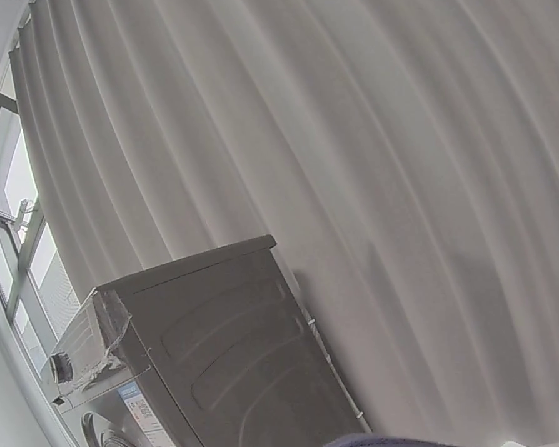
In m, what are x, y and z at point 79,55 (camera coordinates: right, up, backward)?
(-0.875, 0.776, -1.313)

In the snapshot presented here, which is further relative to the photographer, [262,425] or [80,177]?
[80,177]

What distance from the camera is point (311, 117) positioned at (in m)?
0.76

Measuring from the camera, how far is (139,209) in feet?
3.83

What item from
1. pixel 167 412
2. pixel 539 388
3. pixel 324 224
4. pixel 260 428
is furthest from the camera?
pixel 324 224

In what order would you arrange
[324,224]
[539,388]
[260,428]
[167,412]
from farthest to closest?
1. [324,224]
2. [539,388]
3. [260,428]
4. [167,412]

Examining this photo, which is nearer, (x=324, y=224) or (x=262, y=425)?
(x=262, y=425)

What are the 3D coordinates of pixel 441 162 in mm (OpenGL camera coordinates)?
(328, 141, -637)

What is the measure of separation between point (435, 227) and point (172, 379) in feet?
2.10

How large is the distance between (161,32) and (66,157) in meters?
0.72

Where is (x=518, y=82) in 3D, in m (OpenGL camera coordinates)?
(0.433, 0.299, -0.519)

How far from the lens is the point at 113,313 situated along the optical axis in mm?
388

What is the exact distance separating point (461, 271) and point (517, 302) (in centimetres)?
15.5

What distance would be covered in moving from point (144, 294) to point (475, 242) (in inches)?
24.82

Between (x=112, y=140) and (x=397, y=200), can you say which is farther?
(x=112, y=140)

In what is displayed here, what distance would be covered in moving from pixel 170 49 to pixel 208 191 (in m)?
0.52

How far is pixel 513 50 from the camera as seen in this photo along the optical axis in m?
0.52

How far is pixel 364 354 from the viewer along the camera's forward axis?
2.576 feet

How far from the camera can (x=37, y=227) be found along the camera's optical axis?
230.9 cm

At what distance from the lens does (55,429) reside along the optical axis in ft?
9.50

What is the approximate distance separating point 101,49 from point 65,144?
1.485 ft

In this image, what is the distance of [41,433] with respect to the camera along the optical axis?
2.90 meters

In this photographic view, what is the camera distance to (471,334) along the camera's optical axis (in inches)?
26.97
